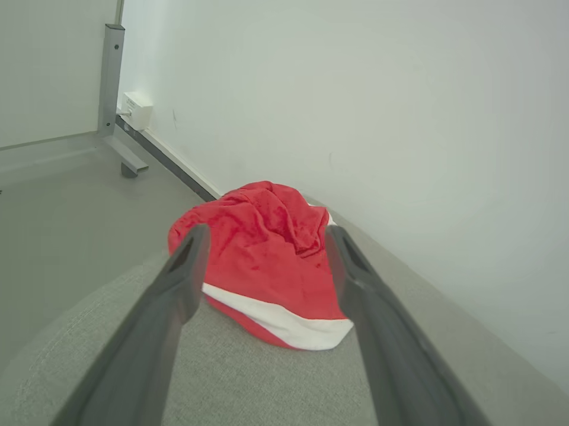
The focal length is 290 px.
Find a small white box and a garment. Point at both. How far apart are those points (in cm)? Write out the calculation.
Small white box: at (136, 105), depth ≈ 86.7 cm
Garment: at (268, 280), depth ≈ 29.3 cm
Offset across the image ≈ 57.0 cm
Depth offset = 86.7 - 29.3 = 57.4 cm
Straight-line distance = √(offset across the image² + depth offset²) = √(57.0² + 57.4²) = 80.9 cm
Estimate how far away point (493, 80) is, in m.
0.476
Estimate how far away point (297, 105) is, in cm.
65.9
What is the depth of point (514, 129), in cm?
48.6
